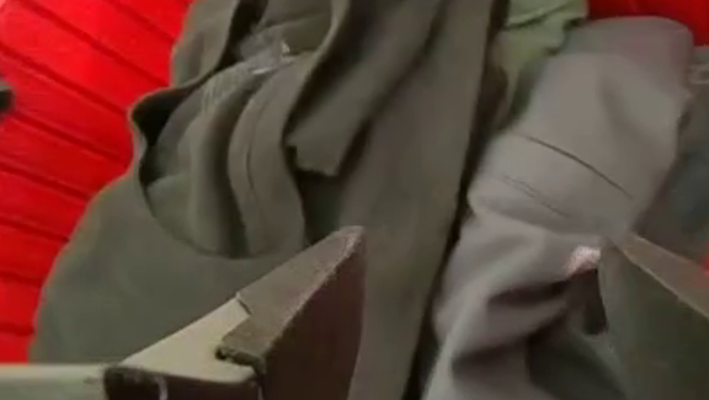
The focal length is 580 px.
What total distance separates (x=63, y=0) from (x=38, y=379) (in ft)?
1.346

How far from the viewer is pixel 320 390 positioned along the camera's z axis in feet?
0.269

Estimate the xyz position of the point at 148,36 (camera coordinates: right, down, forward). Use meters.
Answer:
(-0.146, -0.118, 0.425)

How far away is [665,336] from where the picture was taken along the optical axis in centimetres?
7.8

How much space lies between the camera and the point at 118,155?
43.0cm

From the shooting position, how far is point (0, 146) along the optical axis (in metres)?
0.385

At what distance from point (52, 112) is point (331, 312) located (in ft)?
1.231

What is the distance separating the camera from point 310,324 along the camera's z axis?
3.00 inches

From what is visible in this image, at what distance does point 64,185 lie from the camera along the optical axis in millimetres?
414

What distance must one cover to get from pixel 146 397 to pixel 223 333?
0.027m

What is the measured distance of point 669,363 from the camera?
0.256 ft

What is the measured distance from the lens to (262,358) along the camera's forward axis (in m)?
0.063

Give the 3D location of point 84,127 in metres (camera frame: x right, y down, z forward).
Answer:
(-0.181, -0.050, 0.413)

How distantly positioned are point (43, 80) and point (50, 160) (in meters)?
0.053

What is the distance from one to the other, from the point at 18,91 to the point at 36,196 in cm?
6.9

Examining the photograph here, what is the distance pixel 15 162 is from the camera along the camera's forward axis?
393mm

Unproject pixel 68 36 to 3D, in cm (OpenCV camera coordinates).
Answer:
(-18.5, -10.7, 39.2)
